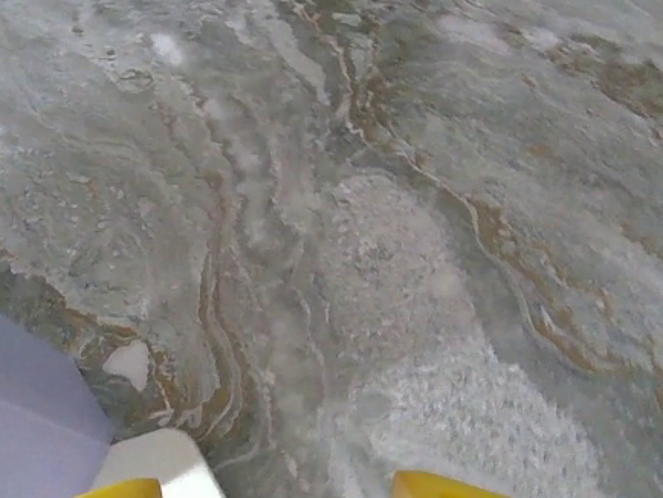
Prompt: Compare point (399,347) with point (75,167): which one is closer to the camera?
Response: Point (399,347).

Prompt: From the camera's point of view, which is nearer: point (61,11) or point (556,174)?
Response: Point (556,174).

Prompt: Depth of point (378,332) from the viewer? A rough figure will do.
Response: 23 cm.

